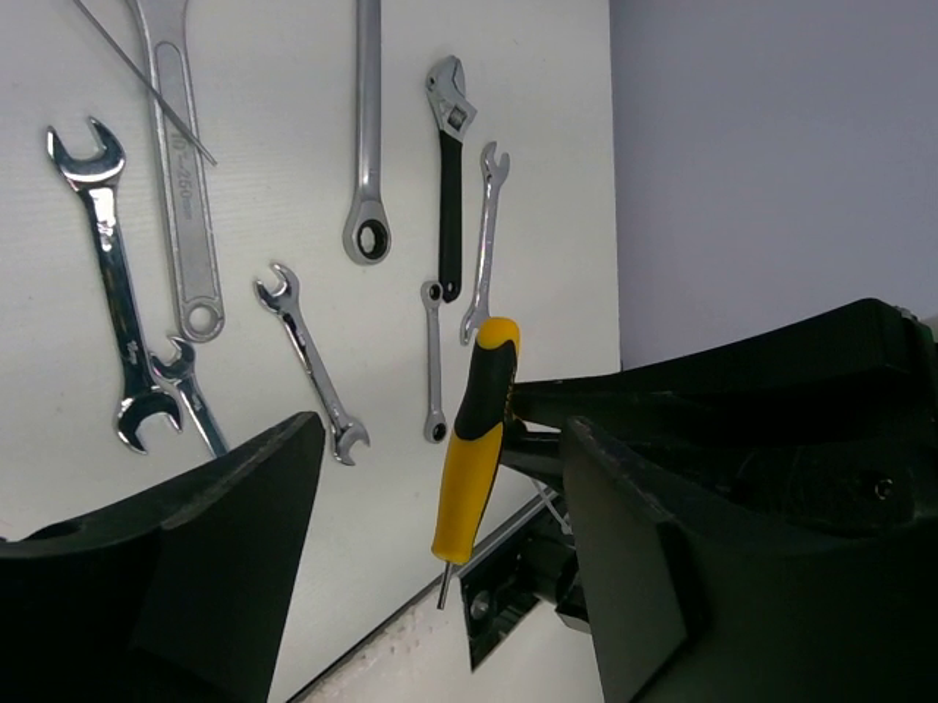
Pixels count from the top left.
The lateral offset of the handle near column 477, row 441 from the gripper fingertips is one centimetre right.
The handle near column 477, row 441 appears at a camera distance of sixteen centimetres.
